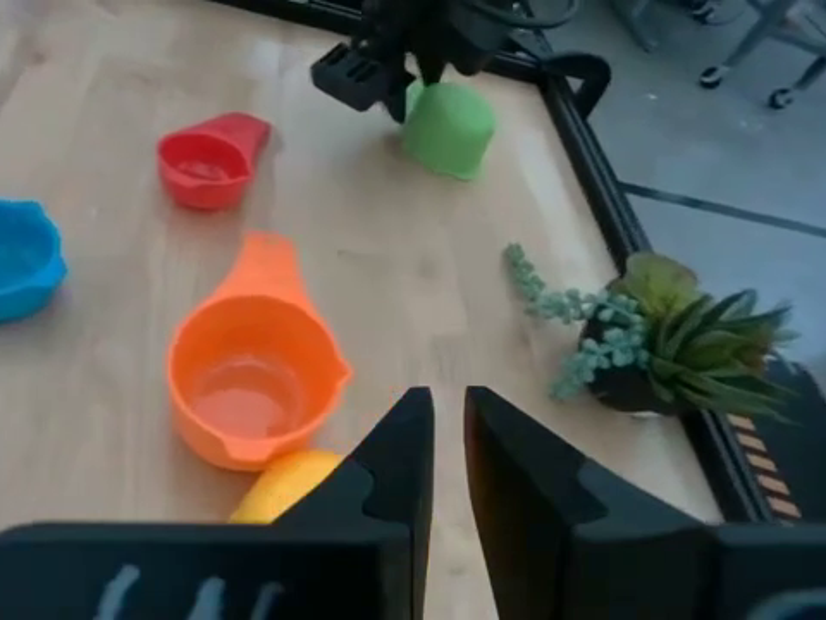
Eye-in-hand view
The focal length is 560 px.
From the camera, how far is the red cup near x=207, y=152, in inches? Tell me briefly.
The red cup near x=207, y=152 sits 15.0 in from the camera.

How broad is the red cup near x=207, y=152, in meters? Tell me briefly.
The red cup near x=207, y=152 measures 0.062 m across.

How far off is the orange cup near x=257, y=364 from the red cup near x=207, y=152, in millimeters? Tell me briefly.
Straight-line distance, the red cup near x=207, y=152 to the orange cup near x=257, y=364: 164 mm.

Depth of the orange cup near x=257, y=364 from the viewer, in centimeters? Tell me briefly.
The depth of the orange cup near x=257, y=364 is 31.3 cm.

